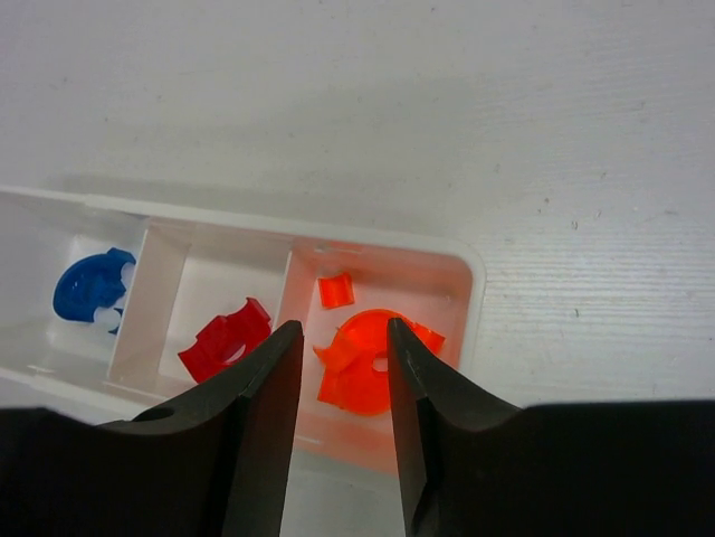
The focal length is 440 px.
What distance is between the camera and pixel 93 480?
40mm

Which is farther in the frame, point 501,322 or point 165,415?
point 501,322

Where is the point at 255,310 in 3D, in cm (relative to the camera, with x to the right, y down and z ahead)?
(-5.7, 2.1, 24.1)

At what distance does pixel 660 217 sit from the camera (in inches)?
8.40

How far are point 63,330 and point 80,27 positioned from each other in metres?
0.236

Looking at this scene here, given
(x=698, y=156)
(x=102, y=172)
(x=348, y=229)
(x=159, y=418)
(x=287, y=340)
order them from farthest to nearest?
1. (x=102, y=172)
2. (x=698, y=156)
3. (x=348, y=229)
4. (x=287, y=340)
5. (x=159, y=418)

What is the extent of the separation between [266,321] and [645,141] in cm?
21.7

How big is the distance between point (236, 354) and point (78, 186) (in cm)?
18.5

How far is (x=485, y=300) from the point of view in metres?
0.227

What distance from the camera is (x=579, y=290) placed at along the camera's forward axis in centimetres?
21.6

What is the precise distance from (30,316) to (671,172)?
37.9 centimetres

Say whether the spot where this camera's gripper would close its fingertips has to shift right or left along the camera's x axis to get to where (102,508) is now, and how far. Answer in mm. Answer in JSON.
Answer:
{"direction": "left", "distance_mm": 19}

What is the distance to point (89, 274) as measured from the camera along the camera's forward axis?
0.261 m

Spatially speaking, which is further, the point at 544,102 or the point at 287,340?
the point at 544,102

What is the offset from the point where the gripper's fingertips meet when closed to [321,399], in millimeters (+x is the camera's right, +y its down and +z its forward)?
(-13, 40, 56)

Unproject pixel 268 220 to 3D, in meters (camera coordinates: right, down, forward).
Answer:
(-0.040, -0.022, 0.196)

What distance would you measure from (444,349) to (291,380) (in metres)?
0.108

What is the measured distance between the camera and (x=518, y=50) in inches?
9.75

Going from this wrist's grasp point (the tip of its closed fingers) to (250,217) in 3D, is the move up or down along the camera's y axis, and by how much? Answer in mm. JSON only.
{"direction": "up", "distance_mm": 43}

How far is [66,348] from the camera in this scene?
285 mm

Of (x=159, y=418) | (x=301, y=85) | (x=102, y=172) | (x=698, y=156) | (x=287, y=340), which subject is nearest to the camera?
(x=159, y=418)

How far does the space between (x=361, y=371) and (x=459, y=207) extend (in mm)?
103

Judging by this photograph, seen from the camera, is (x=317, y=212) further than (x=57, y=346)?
No

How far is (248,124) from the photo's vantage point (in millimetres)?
284

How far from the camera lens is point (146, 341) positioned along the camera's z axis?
0.812 feet

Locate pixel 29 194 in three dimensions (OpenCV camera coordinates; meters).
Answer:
(-0.180, -0.042, 0.237)

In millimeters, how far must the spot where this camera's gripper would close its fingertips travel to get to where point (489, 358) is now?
103
